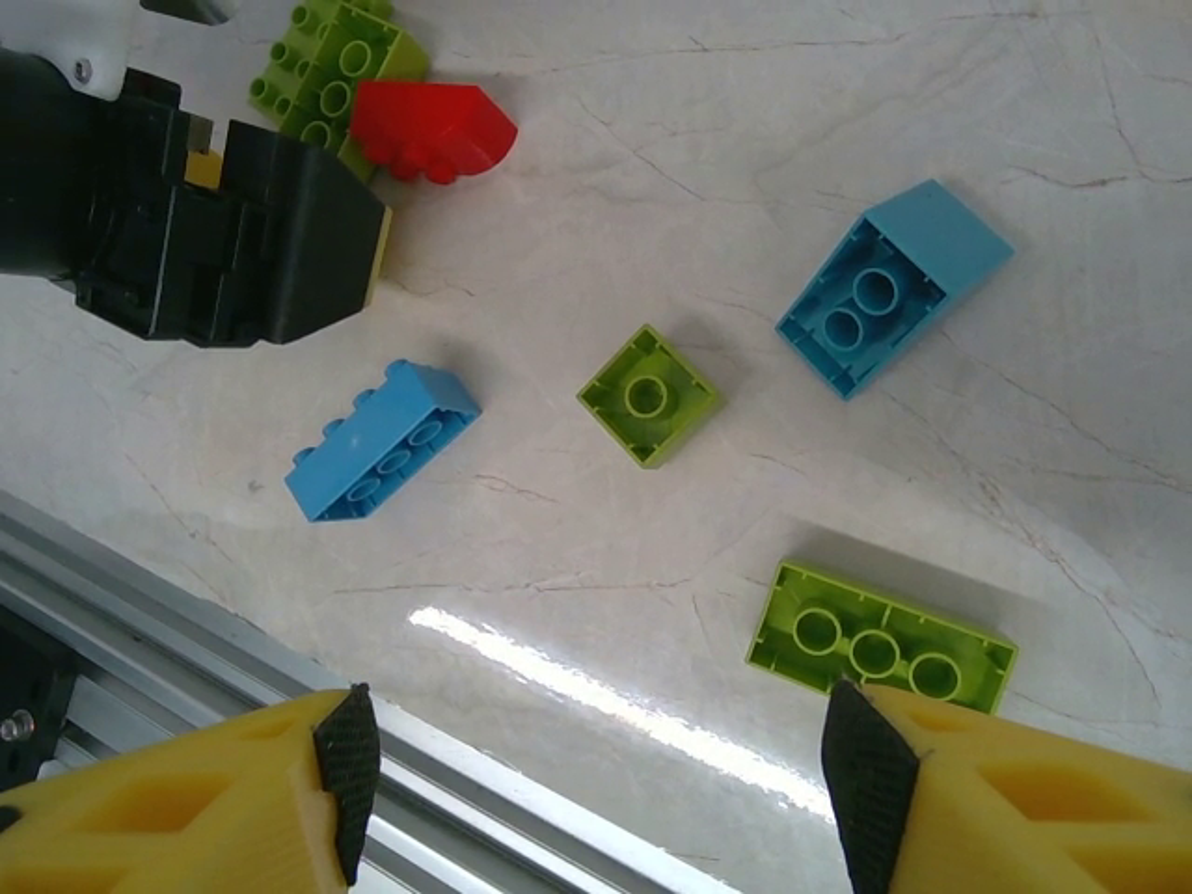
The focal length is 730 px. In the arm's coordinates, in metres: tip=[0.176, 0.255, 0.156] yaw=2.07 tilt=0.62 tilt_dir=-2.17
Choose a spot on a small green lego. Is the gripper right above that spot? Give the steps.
Small green lego: pixel (652, 399)
Where the gripper would land: (740, 595)
Gap right in the image ≈ -0.023 m
Gap up in the image ≈ 0.063 m
Image right, in the arm's axes = (cos(yaw), sin(yaw)) = (cos(2.07), sin(2.07)) = (-0.479, 0.878)
Image up, in the arm's axes = (-sin(yaw), cos(yaw)) = (-0.878, -0.479)
Move = gap right × image right + gap up × image up = -0.023 × (-0.479, 0.878) + 0.063 × (-0.878, -0.479) = (-0.044, -0.050) m
Goal = tip + move = (0.176, 0.255) + (-0.044, -0.050) = (0.132, 0.205) m
Distance to move = √((-0.044)² + (-0.050)²) = 0.067 m
Lined up (within 0.02 m)? 0.067 ≥ 0.02, so no
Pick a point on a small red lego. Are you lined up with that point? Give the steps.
Small red lego: pixel (440, 131)
Where the gripper would land: (740, 595)
Gap right in the image ≈ -0.088 m
Gap up in the image ≈ 0.153 m
Image right, in the arm's axes = (cos(yaw), sin(yaw)) = (cos(2.07), sin(2.07)) = (-0.479, 0.878)
Image up, in the arm's axes = (-sin(yaw), cos(yaw)) = (-0.878, -0.479)
Move = gap right × image right + gap up × image up = -0.088 × (-0.479, 0.878) + 0.153 × (-0.878, -0.479) = (-0.092, -0.151) m
Goal = tip + move = (0.176, 0.255) + (-0.092, -0.151) = (0.084, 0.104) m
Distance to move = √((-0.092)² + (-0.151)²) = 0.177 m
Lined up (within 0.02 m)? 0.177 ≥ 0.02, so no
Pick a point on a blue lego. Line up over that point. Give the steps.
Blue lego: pixel (917, 252)
Where the gripper would land: (740, 595)
Gap right in the image ≈ 0.053 m
Gap up in the image ≈ 0.092 m
Image right, in the arm's axes = (cos(yaw), sin(yaw)) = (cos(2.07), sin(2.07)) = (-0.479, 0.878)
Image up, in the arm's axes = (-sin(yaw), cos(yaw)) = (-0.878, -0.479)
Move = gap right × image right + gap up × image up = 0.053 × (-0.479, 0.878) + 0.092 × (-0.878, -0.479) = (-0.106, 0.002) m
Goal = tip + move = (0.176, 0.255) + (-0.106, 0.002) = (0.070, 0.257) m
Distance to move = √((-0.106)² + 0.002²) = 0.106 m
Lined up before the move (within 0.02 m)? 0.106 ≥ 0.02, so no
